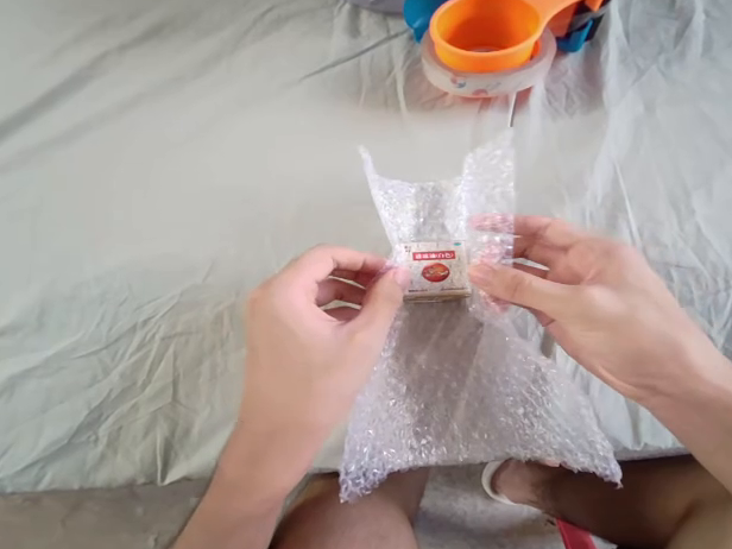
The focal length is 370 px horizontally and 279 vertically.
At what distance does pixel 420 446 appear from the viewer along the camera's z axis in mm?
228

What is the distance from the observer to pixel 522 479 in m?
0.53

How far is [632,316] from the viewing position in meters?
0.15

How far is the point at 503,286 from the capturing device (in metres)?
0.18

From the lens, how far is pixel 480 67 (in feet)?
0.88

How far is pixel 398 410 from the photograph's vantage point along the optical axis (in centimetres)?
23.7

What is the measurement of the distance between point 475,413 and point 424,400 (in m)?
0.03

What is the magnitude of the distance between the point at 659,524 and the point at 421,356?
0.980 ft

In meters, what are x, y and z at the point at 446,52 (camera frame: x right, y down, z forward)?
(0.059, -0.211, 0.270)

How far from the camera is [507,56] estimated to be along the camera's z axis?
0.858 ft

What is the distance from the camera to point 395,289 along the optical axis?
0.661 feet

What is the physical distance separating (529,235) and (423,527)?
77.7cm

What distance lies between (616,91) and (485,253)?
0.786ft

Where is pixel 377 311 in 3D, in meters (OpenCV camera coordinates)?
(0.006, 0.025, 0.187)

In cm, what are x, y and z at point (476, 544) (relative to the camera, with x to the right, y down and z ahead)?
(19.8, 63.7, 63.2)

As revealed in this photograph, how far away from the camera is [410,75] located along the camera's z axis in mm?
325

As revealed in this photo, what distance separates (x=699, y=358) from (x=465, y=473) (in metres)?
0.68

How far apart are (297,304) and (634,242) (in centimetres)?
24.6
